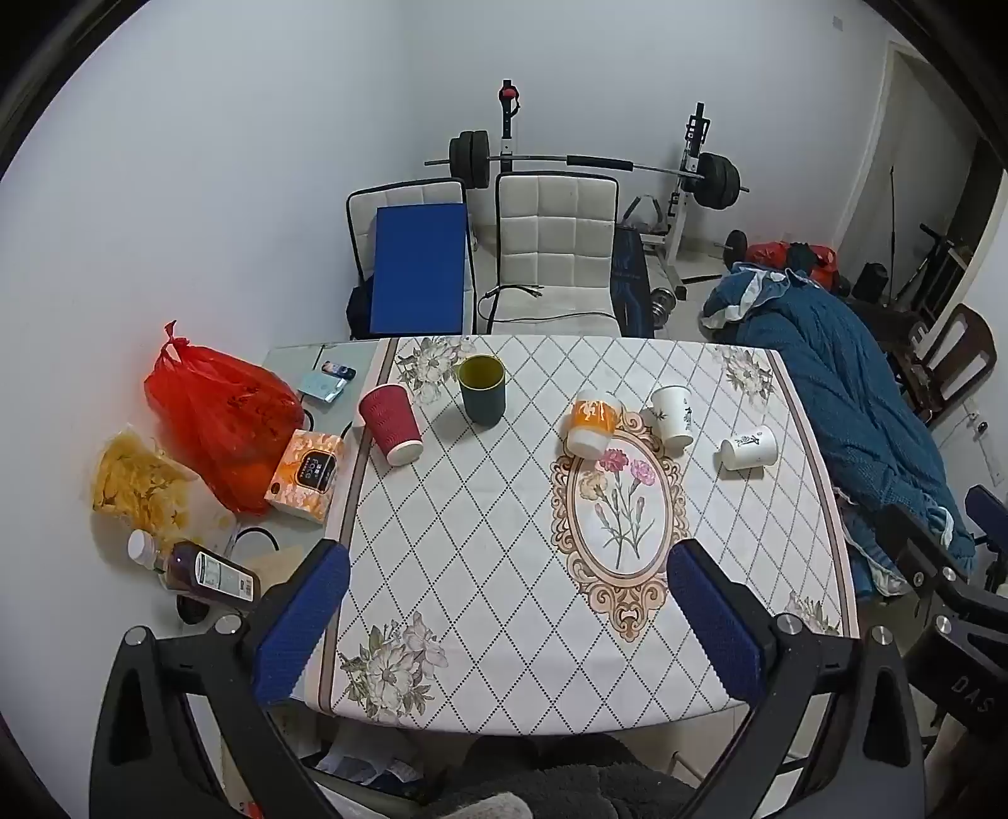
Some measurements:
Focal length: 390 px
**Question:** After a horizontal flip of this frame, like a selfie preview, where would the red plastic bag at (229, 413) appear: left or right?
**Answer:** right

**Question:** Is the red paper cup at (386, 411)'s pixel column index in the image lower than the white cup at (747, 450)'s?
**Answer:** yes

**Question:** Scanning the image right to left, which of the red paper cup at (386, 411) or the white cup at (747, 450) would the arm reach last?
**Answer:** the red paper cup

